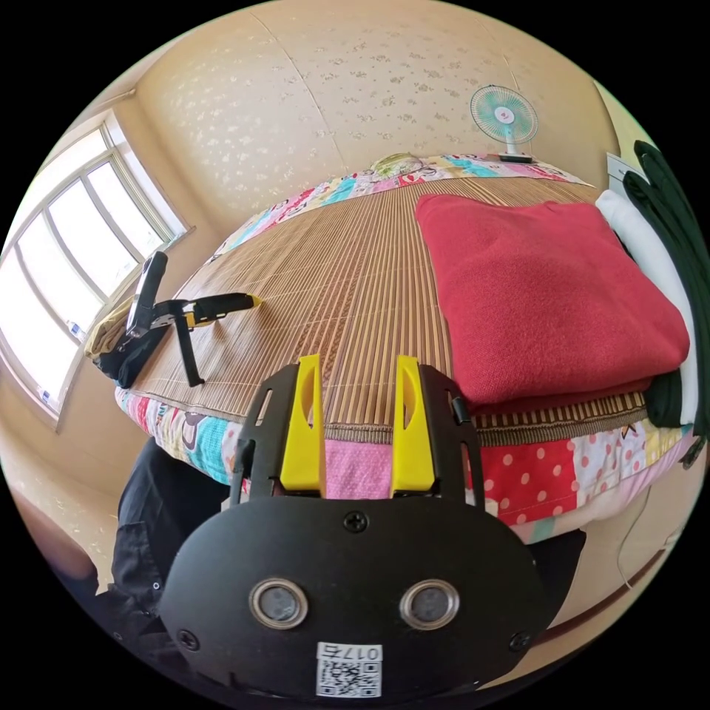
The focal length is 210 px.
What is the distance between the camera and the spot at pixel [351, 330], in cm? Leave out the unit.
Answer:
27.1
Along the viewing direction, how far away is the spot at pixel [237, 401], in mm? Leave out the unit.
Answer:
267
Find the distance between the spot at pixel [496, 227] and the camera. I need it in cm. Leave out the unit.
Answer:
15.8
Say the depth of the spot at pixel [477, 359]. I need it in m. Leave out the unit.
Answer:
0.121
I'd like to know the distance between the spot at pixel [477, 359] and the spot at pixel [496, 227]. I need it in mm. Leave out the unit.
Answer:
158
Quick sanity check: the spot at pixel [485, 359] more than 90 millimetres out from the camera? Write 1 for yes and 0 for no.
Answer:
1
